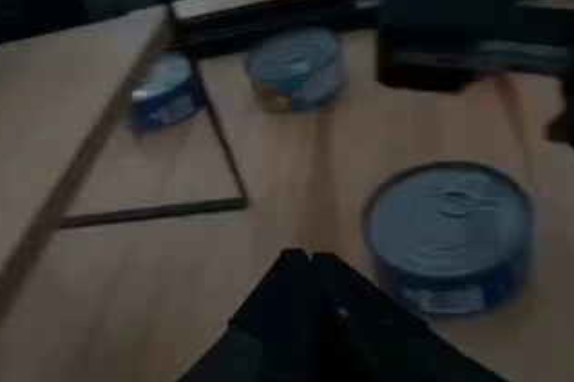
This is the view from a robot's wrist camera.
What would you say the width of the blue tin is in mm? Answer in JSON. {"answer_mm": 80}
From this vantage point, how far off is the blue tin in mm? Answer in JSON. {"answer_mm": 292}
